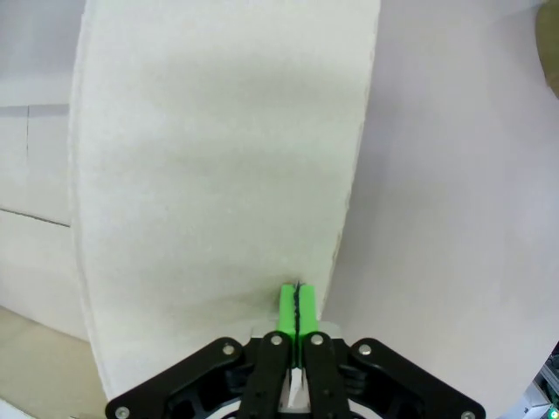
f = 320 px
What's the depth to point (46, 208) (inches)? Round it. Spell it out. eight inches
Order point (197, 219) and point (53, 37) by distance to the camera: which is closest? point (197, 219)
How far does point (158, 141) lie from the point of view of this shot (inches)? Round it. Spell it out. five inches
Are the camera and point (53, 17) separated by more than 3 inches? yes
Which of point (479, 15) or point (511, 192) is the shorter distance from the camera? point (479, 15)
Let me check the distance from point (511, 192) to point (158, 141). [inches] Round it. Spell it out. ten inches
